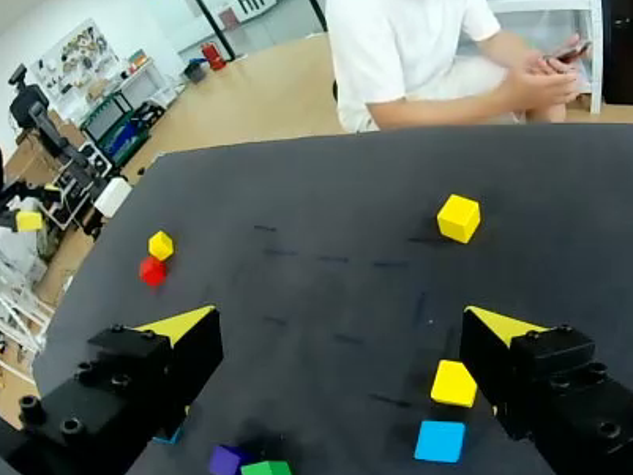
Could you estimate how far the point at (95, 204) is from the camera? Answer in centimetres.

Depth: 232.6 centimetres.

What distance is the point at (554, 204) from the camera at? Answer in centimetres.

Roughly 26.8 centimetres.

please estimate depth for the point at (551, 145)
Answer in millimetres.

Its depth is about 306 millimetres.

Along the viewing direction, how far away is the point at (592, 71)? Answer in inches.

Estimated at 36.8 inches.

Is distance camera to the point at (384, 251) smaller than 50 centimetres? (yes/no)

yes

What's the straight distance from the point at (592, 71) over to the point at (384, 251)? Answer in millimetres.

Somewhere around 1451 millimetres.

